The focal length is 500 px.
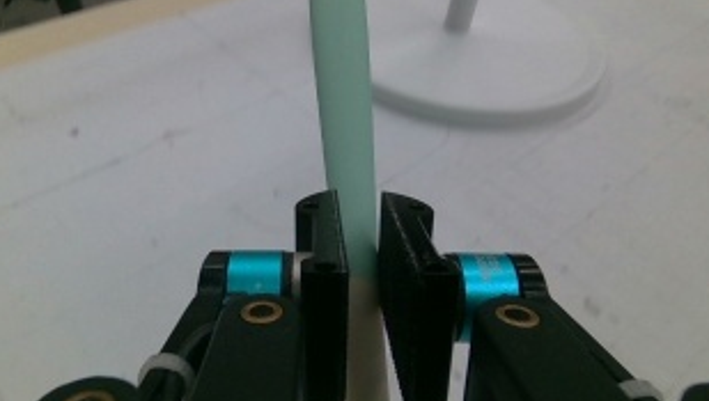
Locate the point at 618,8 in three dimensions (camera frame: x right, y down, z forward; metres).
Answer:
(0.223, -0.164, 0.446)

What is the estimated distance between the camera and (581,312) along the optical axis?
0.224 meters

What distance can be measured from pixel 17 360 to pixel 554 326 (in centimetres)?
19.8

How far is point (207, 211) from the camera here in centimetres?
24.2

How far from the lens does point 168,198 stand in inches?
9.68

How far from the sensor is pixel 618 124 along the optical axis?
1.066 feet

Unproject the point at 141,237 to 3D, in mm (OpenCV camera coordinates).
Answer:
(-101, 17, 228)

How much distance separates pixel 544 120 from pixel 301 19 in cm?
19.5

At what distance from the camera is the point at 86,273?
210 mm

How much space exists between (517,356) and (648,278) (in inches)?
8.39

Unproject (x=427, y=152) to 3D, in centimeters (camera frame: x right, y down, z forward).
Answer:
(4.1, -2.7, 28.9)

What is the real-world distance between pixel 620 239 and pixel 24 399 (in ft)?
0.893

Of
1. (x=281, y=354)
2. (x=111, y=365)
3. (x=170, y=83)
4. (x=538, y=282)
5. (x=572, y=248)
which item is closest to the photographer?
(x=281, y=354)

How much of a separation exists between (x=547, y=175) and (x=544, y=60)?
0.106 metres

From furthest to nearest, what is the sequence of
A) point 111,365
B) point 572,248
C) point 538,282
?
1. point 572,248
2. point 111,365
3. point 538,282

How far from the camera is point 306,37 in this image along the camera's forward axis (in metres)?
0.366

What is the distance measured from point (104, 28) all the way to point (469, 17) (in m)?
0.265

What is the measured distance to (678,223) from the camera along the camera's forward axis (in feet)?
0.882

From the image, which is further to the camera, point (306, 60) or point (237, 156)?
point (306, 60)

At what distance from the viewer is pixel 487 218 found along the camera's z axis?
0.258 meters

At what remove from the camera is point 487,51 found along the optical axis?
353 millimetres

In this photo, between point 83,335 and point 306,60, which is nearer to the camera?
point 83,335

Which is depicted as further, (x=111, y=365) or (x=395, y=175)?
(x=395, y=175)
